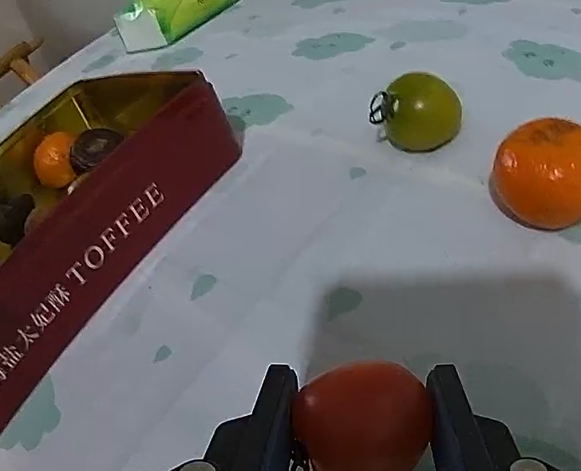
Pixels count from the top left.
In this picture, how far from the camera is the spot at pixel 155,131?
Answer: Along the camera's viewing axis, the spot at pixel 155,131 is 0.222 meters out.
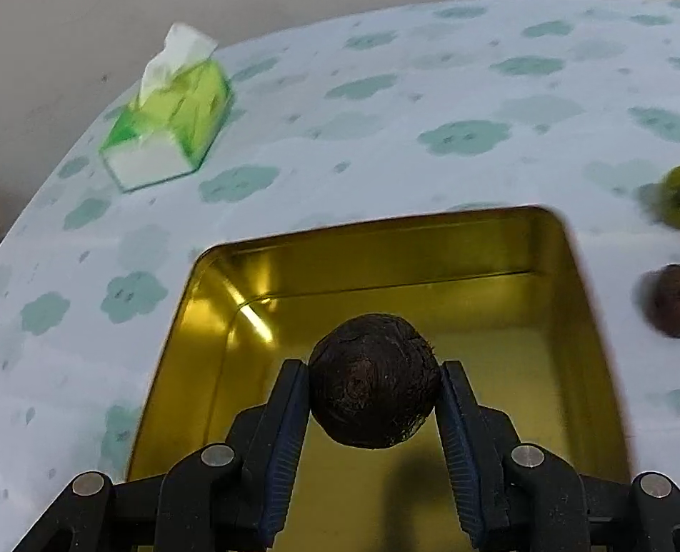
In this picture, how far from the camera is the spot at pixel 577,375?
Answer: Along the camera's viewing axis, the spot at pixel 577,375 is 0.162 meters out.
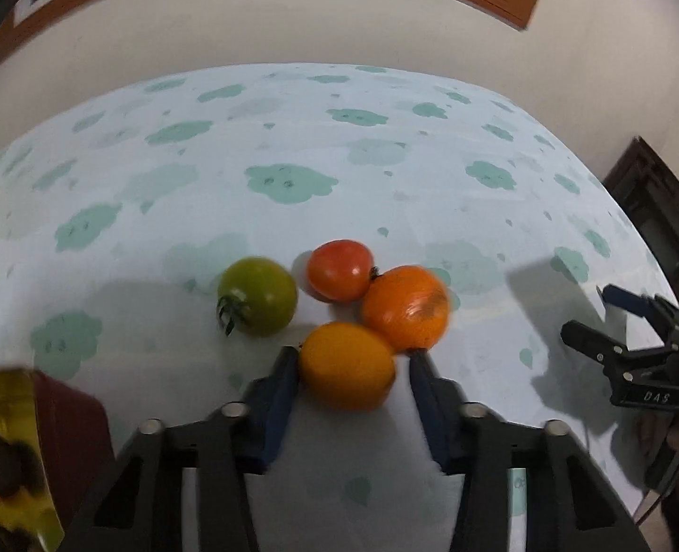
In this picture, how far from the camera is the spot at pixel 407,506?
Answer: Along the camera's viewing axis, the spot at pixel 407,506 is 0.097 meters out.
